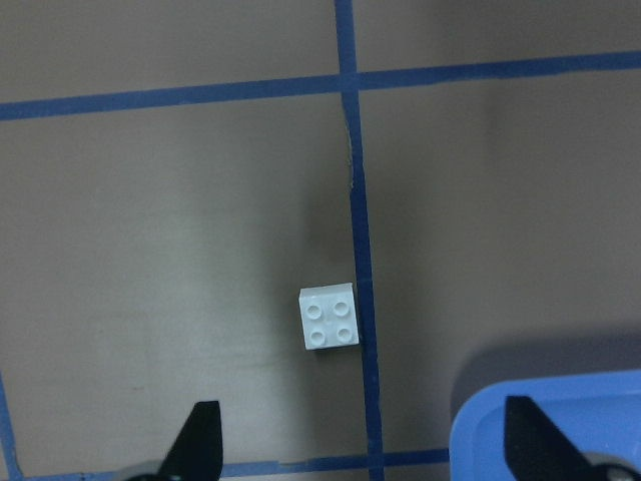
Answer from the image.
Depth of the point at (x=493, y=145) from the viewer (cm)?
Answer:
27.2
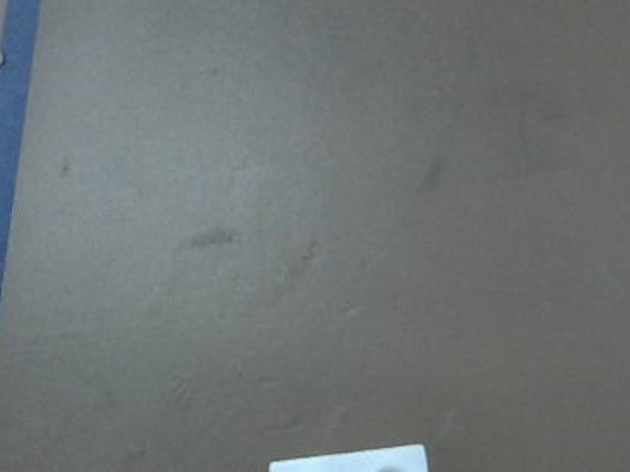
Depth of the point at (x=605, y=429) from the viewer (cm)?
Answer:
17.3
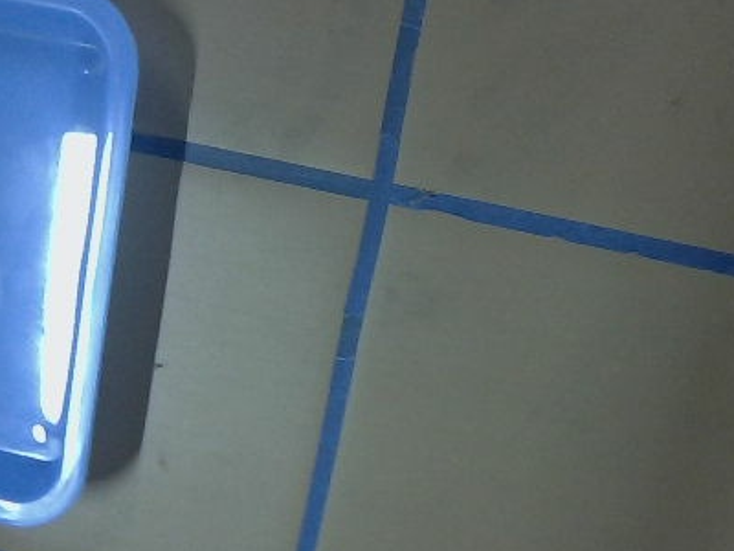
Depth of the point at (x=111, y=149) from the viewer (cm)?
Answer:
39.4
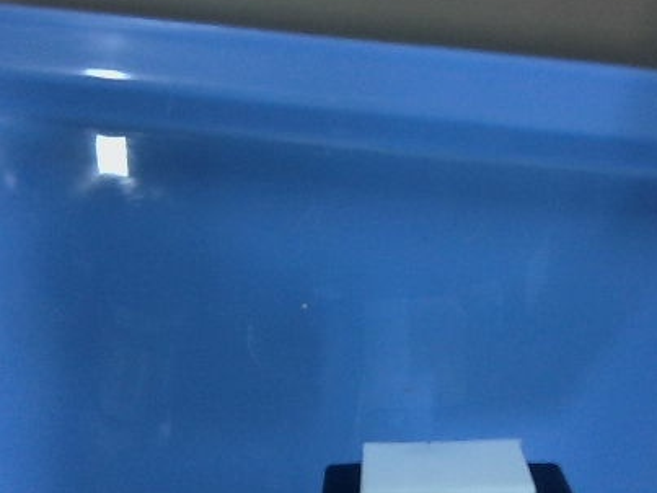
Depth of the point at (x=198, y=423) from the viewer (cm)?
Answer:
20.4
